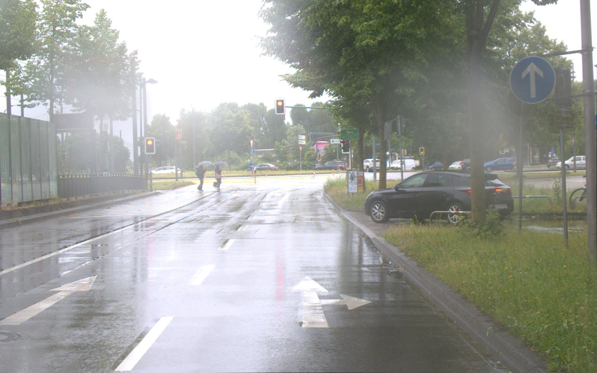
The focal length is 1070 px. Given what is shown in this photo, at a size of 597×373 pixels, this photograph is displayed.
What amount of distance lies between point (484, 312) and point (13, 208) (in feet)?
69.0

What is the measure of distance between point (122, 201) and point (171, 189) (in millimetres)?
20264

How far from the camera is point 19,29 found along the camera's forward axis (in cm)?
2792

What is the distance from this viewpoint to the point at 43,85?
38.2 m

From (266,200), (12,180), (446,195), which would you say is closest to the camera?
(446,195)

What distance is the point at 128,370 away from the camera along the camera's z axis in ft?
27.7

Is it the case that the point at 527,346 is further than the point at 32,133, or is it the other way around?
the point at 32,133

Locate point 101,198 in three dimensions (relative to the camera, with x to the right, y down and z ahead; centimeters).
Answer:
(-784, 62, 4292)

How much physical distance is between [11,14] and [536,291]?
20.5m

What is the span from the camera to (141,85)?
4741cm

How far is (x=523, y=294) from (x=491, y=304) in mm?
606

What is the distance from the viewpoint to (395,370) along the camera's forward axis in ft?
27.6

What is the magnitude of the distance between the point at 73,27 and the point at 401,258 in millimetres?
22481

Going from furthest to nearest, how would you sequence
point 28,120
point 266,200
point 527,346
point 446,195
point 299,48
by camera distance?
point 266,200
point 299,48
point 28,120
point 446,195
point 527,346

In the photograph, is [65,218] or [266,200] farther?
[266,200]

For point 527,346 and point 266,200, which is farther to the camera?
point 266,200

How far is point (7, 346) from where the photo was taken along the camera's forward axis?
30.7ft

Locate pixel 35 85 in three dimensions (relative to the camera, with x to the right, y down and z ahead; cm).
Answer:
(-939, -347, 3841)

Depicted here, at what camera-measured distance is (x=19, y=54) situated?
27525mm

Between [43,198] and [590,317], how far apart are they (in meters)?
26.3

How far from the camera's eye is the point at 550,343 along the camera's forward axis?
328 inches

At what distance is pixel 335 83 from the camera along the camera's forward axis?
127 feet

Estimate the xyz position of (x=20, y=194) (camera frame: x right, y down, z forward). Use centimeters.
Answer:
(-793, 34, 3066)
